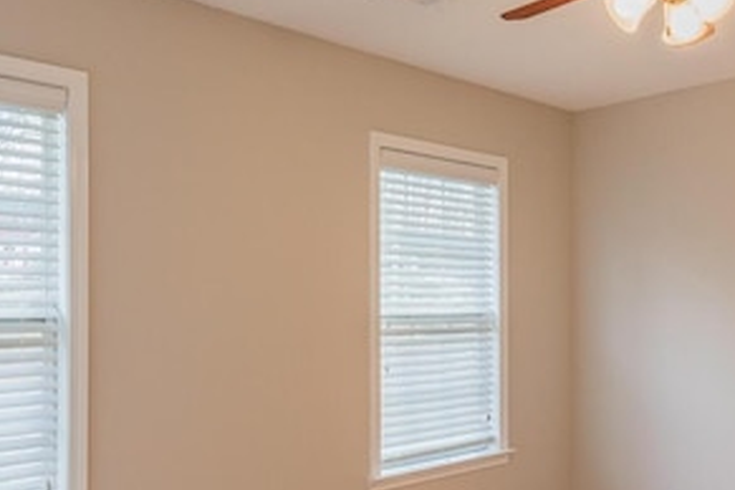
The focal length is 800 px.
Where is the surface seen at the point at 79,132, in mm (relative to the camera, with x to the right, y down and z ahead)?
(-930, -360, 2916)

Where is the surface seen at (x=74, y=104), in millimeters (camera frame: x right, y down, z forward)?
(-941, -450, 2913)

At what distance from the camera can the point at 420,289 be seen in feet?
12.7

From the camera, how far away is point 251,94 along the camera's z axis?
3.35m

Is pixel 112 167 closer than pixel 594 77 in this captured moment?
Yes

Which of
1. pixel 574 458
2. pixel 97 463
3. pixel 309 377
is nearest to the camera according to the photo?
pixel 97 463

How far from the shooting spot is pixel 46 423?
280cm

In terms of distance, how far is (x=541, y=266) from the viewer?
4.41 metres

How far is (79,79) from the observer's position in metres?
2.93

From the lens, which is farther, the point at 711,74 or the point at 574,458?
the point at 574,458

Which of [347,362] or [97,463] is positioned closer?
[97,463]

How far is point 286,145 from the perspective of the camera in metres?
3.44

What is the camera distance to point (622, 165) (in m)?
4.30

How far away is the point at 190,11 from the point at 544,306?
2.35 meters

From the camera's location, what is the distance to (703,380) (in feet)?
12.5

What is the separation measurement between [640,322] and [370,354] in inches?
61.2

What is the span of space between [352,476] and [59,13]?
2.08 metres

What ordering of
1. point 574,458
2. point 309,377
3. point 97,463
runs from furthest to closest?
point 574,458
point 309,377
point 97,463

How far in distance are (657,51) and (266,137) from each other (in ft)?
5.72

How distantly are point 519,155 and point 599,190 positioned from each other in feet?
1.74

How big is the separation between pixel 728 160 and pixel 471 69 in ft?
4.43

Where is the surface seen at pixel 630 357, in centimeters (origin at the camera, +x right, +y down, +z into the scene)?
(145, 62, 418)

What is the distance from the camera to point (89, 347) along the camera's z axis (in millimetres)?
2872
